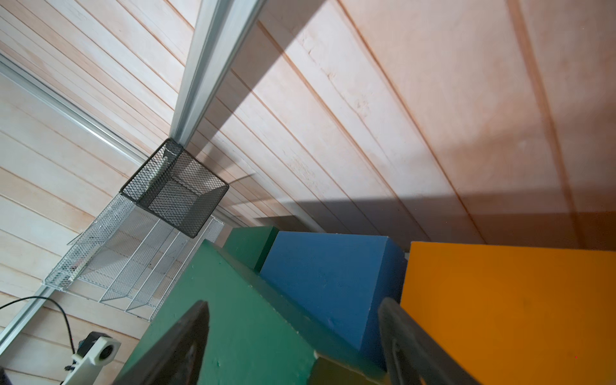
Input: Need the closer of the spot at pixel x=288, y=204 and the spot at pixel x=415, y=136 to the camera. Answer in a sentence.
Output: In the comparison between the spot at pixel x=288, y=204 and the spot at pixel x=415, y=136, the closer to the camera is the spot at pixel x=415, y=136.
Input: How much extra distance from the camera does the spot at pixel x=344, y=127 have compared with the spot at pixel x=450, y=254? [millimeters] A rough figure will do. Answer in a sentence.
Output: In this image, the spot at pixel x=344, y=127 is behind the spot at pixel x=450, y=254 by roughly 46mm.
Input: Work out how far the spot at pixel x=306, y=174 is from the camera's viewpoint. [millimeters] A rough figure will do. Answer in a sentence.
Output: Looking through the camera, the spot at pixel x=306, y=174 is about 361mm away.
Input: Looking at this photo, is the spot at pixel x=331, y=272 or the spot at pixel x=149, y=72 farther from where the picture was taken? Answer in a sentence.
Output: Measured from the camera, the farther of the spot at pixel x=331, y=272 and the spot at pixel x=149, y=72 is the spot at pixel x=149, y=72.
